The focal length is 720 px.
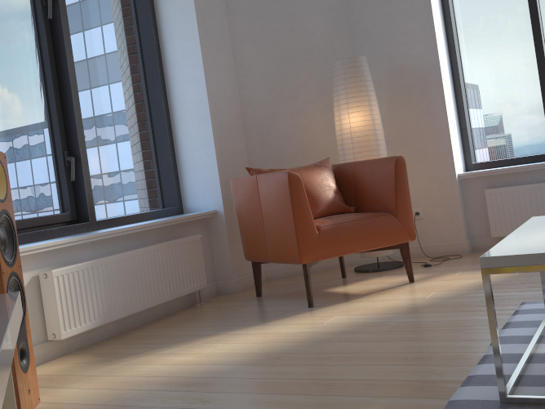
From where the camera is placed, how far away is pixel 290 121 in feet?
18.3

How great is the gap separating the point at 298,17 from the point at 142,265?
96.5 inches

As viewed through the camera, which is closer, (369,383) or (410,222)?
(369,383)

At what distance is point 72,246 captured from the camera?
3.92 m

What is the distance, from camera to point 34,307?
364 cm

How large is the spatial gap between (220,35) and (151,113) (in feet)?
2.54

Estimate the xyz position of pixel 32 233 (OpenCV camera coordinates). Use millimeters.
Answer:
(-1322, 158, 3921)

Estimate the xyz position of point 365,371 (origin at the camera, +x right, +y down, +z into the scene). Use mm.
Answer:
(347, 621, 2754)

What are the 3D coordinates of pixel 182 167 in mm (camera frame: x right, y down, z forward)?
(-653, -266, 5202)

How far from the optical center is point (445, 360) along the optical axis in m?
2.76

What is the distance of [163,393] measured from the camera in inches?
110

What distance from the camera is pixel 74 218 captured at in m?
4.34

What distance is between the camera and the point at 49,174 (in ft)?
13.9

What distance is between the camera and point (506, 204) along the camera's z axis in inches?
212

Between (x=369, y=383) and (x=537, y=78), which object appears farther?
(x=537, y=78)

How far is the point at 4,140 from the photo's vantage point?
156 inches

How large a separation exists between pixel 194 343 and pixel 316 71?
2749 mm

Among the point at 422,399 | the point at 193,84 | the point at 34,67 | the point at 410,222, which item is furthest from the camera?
the point at 193,84

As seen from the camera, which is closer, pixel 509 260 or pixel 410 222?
pixel 509 260

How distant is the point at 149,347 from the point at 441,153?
9.36ft

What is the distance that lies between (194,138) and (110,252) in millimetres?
1265

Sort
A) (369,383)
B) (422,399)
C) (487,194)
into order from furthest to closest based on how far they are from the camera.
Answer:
(487,194)
(369,383)
(422,399)

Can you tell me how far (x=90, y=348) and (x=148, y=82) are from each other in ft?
7.05
